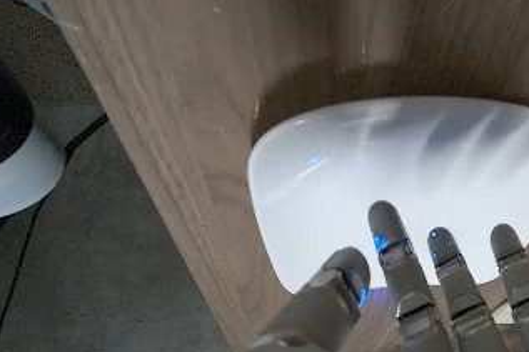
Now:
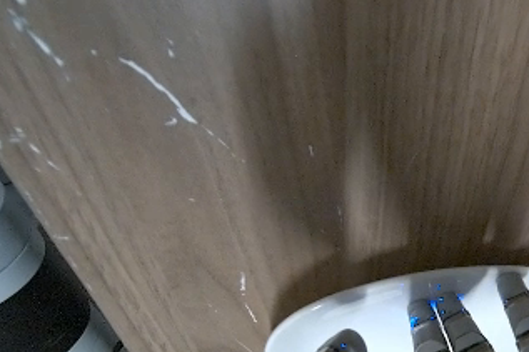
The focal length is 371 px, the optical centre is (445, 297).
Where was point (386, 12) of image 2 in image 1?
out of view
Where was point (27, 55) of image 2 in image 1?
out of view
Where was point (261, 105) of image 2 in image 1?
out of view
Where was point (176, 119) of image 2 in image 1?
out of view
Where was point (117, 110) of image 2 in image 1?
out of view
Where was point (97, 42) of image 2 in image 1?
out of view
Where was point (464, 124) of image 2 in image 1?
out of view
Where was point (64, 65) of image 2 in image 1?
out of view
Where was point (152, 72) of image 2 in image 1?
out of view
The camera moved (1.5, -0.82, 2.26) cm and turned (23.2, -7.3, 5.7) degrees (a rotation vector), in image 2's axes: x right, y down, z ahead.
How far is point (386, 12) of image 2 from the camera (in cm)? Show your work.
Match in image 1: out of view, so can't triangulate
Depth by eye ≈ 10.9 cm
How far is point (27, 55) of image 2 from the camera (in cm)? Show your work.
Match in image 1: out of view, so can't triangulate
Depth by eye ≈ 9.7 cm
